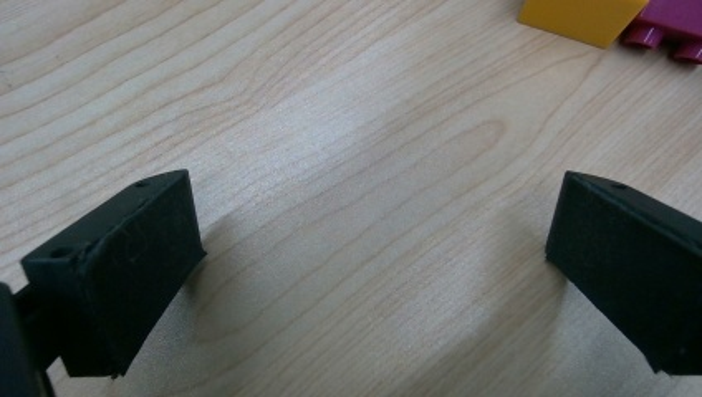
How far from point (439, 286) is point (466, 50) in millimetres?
80

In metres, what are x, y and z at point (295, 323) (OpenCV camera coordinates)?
(-0.014, 0.031, 0.088)

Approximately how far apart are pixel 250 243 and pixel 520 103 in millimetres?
93

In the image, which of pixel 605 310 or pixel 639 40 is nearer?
pixel 605 310

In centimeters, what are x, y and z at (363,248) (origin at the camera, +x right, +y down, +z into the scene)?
(0.3, 1.3, 9.6)

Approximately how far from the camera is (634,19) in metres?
0.112

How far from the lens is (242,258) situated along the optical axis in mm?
94

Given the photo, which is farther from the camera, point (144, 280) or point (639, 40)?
point (639, 40)

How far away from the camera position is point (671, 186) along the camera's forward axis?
104 millimetres

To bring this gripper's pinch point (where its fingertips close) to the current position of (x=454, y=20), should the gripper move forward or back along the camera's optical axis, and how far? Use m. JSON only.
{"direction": "forward", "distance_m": 0.018}

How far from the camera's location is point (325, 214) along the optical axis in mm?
99

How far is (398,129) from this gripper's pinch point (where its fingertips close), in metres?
0.019

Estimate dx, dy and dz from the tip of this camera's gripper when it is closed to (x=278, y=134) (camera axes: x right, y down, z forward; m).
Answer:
(-0.026, -0.015, 0.000)

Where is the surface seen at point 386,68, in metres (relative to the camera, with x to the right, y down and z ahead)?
(0.012, -0.043, 0.118)

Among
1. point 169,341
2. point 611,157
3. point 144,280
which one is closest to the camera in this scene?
point 144,280

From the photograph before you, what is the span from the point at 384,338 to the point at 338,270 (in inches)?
0.79

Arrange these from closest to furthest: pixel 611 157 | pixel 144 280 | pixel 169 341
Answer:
pixel 144 280 < pixel 169 341 < pixel 611 157

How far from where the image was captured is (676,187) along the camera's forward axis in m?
0.103

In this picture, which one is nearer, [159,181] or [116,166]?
[159,181]

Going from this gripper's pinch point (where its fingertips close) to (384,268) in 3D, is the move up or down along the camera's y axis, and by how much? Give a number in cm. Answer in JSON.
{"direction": "down", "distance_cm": 2.3}

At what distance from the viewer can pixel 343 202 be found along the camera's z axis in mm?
100

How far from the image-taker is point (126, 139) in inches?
4.20

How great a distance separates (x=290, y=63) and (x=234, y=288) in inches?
2.88

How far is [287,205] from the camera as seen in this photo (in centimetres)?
10.0

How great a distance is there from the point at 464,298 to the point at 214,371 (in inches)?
2.49

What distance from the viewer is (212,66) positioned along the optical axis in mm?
117
